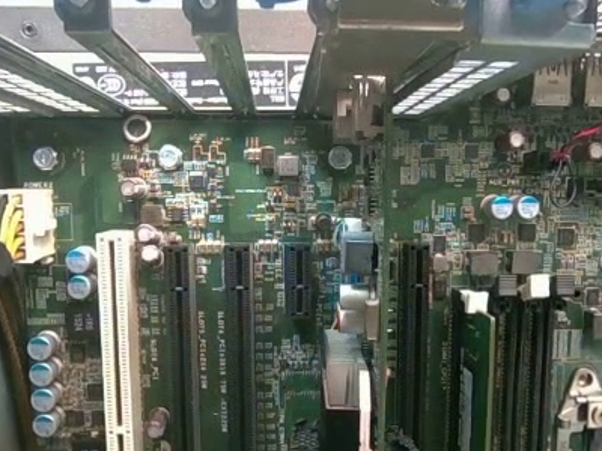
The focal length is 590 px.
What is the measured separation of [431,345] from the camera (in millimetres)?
213

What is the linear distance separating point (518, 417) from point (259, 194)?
4.94 inches

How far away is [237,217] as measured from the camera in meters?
0.208

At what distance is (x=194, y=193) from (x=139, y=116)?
31 millimetres

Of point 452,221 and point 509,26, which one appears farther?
point 452,221

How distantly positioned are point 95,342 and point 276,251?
0.071 m

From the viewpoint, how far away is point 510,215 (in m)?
0.208

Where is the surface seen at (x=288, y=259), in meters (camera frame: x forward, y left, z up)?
(0.206, 0.004, -0.012)

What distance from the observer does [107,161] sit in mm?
206

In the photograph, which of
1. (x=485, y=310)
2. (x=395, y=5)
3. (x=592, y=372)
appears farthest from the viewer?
(x=592, y=372)

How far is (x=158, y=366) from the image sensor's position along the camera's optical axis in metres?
0.210

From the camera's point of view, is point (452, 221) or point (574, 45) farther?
point (452, 221)

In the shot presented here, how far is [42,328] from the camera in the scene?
0.208m

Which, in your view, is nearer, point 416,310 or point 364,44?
point 364,44

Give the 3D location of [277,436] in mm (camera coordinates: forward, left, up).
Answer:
(213, 8, -78)

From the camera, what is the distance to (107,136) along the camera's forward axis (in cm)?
20.5

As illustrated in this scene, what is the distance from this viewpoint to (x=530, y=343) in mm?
212

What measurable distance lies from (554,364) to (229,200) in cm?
13.4

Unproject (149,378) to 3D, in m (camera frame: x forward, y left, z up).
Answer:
(0.210, 0.054, -0.055)

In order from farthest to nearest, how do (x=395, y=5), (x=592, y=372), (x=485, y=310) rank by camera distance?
(x=592, y=372), (x=485, y=310), (x=395, y=5)

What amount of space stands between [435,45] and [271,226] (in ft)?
0.368

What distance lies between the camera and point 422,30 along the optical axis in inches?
3.94

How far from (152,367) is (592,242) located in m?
0.166
